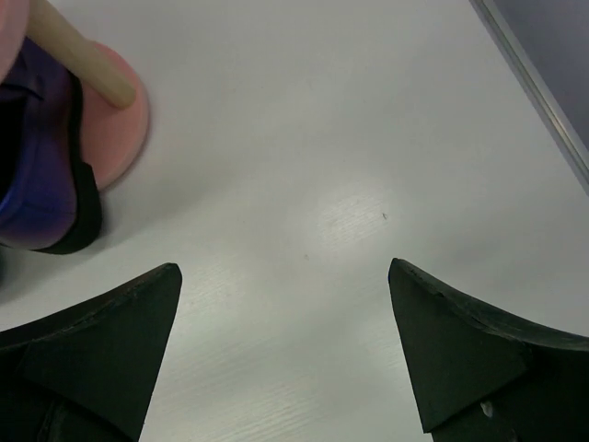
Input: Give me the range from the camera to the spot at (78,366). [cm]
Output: I'd say 8.1 cm.
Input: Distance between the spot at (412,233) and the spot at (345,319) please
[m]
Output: Around 0.110 m, point to point.
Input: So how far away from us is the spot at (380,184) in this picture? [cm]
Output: It's 38.1 cm away.
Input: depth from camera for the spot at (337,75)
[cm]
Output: 40.4 cm or so.
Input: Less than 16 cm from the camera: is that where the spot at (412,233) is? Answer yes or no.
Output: no
